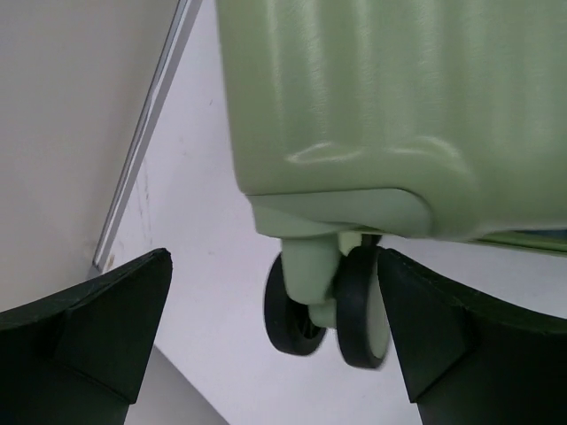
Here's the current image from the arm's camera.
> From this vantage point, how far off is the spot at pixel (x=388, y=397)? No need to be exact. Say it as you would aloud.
fifteen inches
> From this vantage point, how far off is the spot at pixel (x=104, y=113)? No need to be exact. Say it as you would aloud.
eighteen inches
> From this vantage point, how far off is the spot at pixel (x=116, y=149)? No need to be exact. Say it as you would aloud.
twenty inches
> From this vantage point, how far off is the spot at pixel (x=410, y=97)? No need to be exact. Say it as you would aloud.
four inches
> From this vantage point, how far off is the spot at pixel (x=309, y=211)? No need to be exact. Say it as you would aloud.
five inches
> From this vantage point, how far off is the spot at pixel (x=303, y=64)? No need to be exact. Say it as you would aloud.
four inches
